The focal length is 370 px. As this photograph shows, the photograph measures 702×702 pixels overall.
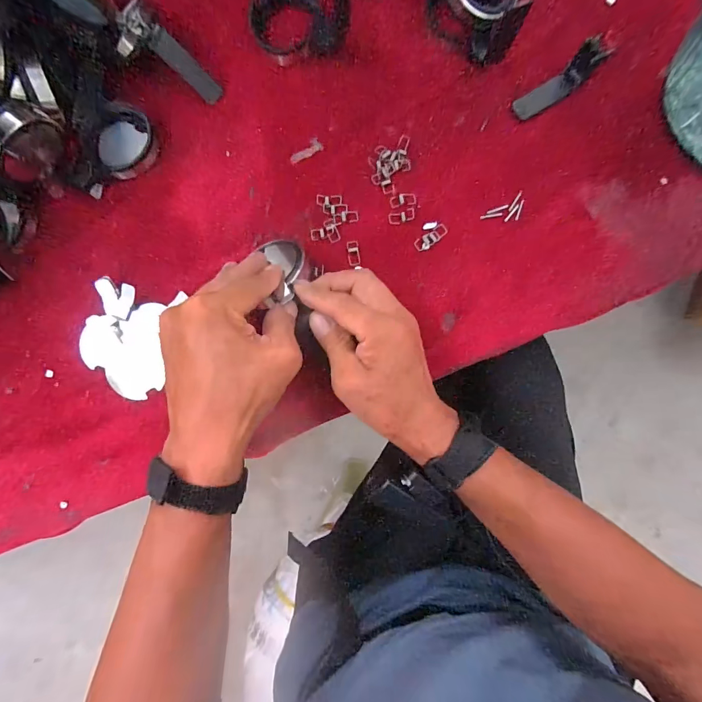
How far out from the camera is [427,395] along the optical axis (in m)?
0.28

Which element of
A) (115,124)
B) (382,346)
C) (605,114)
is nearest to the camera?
(382,346)

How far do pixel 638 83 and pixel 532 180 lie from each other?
0.12 m

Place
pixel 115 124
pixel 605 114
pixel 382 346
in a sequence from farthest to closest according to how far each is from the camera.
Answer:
pixel 115 124 > pixel 605 114 > pixel 382 346

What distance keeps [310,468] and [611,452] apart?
818mm

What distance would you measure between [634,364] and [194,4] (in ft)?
3.89

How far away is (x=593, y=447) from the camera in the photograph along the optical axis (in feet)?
3.37

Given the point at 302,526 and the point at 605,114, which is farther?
the point at 302,526

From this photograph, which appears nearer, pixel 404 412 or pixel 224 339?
pixel 224 339

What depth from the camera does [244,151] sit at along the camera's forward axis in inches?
14.50

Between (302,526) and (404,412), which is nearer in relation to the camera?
(404,412)

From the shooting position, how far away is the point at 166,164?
0.37 metres

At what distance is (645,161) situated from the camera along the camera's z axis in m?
0.33

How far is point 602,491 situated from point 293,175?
1149 mm

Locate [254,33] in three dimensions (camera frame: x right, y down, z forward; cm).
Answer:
(-9.8, -32.2, 37.2)

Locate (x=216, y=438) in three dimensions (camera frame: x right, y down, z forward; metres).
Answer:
(-0.083, 0.054, 0.227)

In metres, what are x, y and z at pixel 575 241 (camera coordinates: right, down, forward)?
(0.209, -0.102, 0.342)

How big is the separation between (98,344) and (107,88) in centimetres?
25.0

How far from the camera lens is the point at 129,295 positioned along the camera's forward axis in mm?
344

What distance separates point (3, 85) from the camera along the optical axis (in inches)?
12.57

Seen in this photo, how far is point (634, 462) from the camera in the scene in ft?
3.19

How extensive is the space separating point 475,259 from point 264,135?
243mm

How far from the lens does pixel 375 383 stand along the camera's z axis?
0.871ft
